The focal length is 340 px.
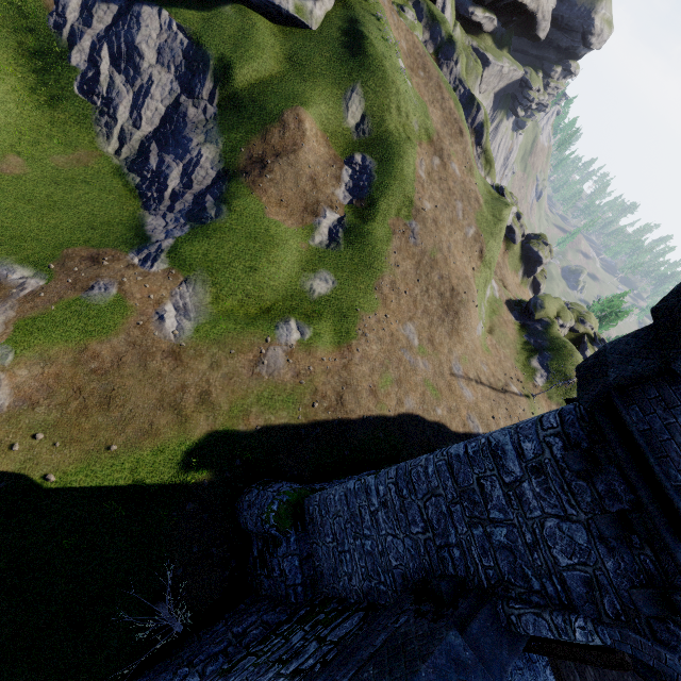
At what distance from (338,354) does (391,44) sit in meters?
32.5

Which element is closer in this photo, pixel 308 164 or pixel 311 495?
pixel 311 495

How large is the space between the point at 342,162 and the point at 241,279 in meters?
15.8

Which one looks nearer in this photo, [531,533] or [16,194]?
[531,533]

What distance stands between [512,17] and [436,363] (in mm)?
73077

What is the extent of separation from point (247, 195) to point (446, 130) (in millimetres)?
25533

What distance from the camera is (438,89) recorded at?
39.3 meters

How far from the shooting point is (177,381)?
17.6 m

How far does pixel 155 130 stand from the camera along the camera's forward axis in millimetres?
27438

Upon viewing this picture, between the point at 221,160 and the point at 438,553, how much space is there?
29.5m

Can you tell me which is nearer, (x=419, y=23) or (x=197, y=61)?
(x=197, y=61)

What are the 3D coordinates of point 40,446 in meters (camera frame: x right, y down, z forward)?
(-12.34, 4.36, 14.03)

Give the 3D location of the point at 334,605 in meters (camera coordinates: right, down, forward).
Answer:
(-0.19, 8.82, 11.31)

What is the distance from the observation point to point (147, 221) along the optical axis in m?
23.9

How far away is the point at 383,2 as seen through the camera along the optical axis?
36.5 m

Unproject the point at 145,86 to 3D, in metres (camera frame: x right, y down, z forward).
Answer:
(-15.49, -20.14, 27.02)

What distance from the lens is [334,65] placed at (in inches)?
1204

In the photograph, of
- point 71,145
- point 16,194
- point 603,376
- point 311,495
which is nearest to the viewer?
point 603,376

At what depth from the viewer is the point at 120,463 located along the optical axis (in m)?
14.9

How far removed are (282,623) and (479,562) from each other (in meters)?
8.59

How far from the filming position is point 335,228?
27938mm

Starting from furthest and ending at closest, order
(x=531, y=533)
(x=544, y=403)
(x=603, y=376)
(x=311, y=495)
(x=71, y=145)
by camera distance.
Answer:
(x=544, y=403), (x=71, y=145), (x=311, y=495), (x=531, y=533), (x=603, y=376)

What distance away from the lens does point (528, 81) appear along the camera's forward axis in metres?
71.2
